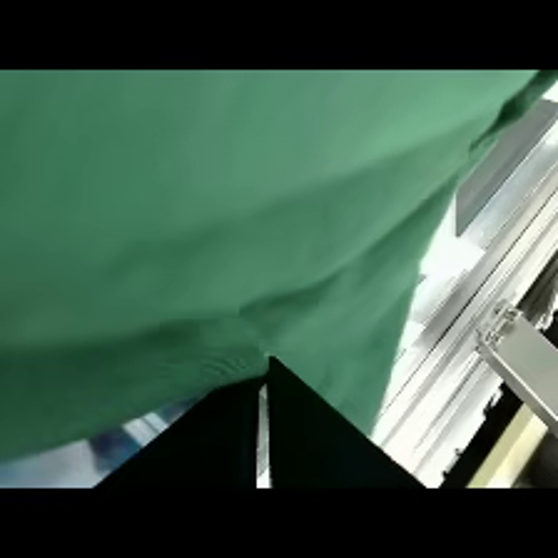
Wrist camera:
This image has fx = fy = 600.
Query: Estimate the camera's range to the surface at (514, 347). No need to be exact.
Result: 14 in
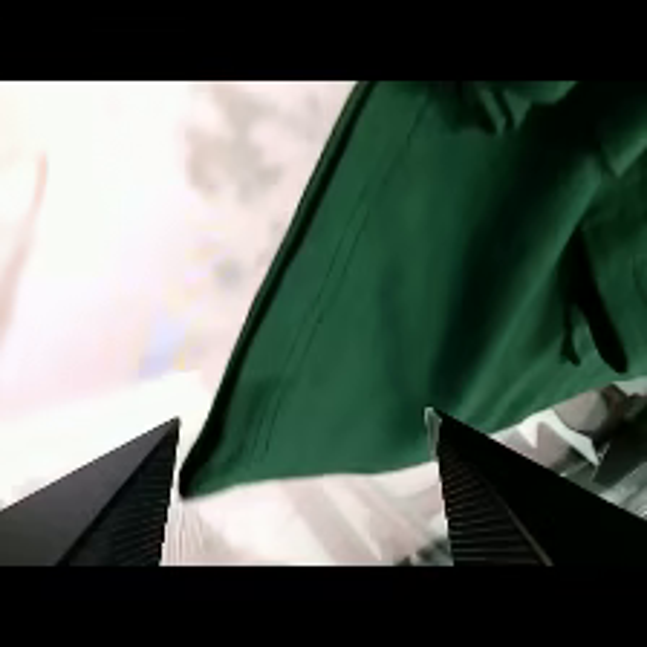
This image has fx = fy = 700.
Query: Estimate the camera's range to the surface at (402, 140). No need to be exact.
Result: 7 in
